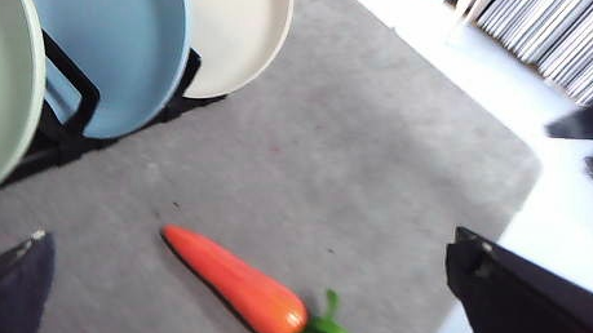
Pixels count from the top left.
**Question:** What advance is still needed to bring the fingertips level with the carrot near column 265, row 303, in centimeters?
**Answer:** 29

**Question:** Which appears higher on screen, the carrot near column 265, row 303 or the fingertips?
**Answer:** the fingertips

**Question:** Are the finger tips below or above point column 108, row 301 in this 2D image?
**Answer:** above

